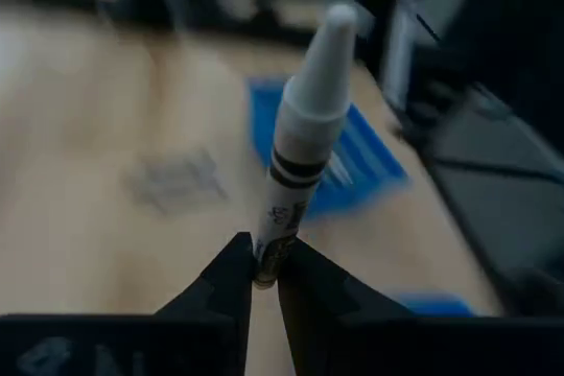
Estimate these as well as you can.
**How far is the silvery grey crayon @ (301,136) displaced sideways from the gripper fingers (mm)?**
right: 1mm

**In the wrist camera's image, what's the vertical gap between the silvery grey crayon @ (301,136) and the gripper's pointing direction?
A: up: 45mm B: down: 45mm**
A

